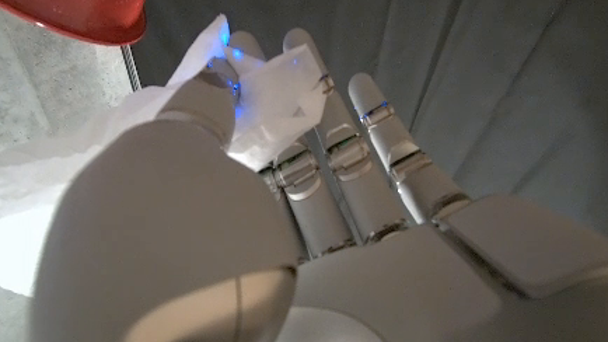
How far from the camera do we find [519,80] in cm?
44.2

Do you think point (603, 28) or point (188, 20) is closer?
point (603, 28)

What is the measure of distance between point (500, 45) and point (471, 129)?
11.9 centimetres

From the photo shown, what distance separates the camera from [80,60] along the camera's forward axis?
74.9 centimetres

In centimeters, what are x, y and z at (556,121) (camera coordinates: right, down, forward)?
(35.0, -6.3, 44.4)

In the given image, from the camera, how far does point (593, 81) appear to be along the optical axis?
0.41 m

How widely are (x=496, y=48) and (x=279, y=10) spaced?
349mm

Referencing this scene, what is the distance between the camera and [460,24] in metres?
0.44

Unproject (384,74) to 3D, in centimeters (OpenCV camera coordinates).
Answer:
(13.3, -14.7, 52.6)

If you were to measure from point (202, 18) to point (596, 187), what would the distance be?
73.3cm

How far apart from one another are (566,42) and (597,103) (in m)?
0.08

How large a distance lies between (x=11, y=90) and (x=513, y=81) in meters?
0.93

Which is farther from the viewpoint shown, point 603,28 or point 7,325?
point 7,325

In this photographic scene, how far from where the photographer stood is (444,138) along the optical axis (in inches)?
20.85

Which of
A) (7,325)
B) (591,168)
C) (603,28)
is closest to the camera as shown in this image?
(603,28)

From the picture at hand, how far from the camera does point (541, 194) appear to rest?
0.50 meters

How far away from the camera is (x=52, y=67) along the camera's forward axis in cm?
69.7

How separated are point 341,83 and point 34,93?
0.68m

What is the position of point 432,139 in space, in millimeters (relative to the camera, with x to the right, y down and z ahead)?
(219, -49, 542)

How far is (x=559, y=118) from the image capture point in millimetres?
441

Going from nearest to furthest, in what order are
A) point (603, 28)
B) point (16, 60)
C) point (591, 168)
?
point (603, 28), point (591, 168), point (16, 60)

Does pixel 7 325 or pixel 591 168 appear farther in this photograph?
pixel 7 325

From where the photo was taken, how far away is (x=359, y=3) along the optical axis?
1.613 ft
